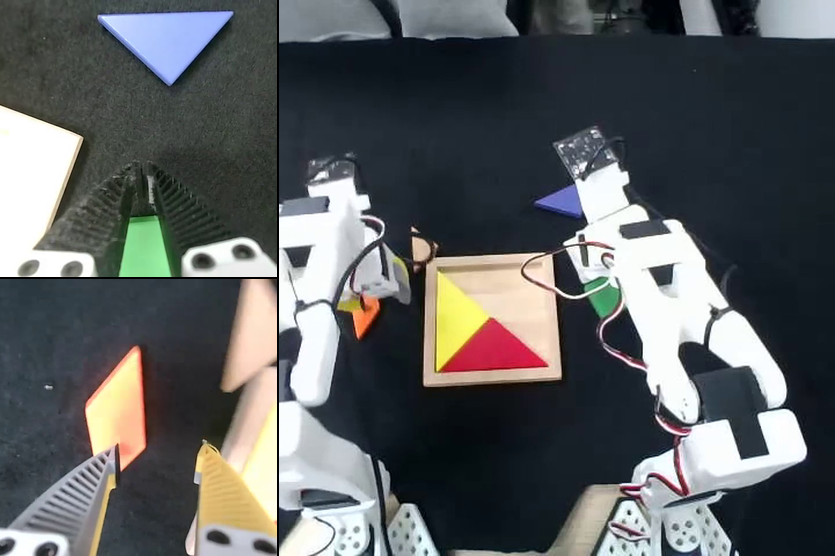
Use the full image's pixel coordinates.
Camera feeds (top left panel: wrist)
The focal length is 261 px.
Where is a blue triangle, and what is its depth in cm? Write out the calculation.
Pixel: (167, 41)
Endpoints: (165, 13), (167, 84)
Apparent size = sqrt((167 - 165)^2 + (84 - 13)^2) = 71 px
Actual size ≈ 3.5 cm
Depth = focal length * actual size / apparent size = 261 * 3.5 / 71 = 12.9 cm
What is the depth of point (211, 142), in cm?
14.3
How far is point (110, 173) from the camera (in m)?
0.139
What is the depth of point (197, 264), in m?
0.073
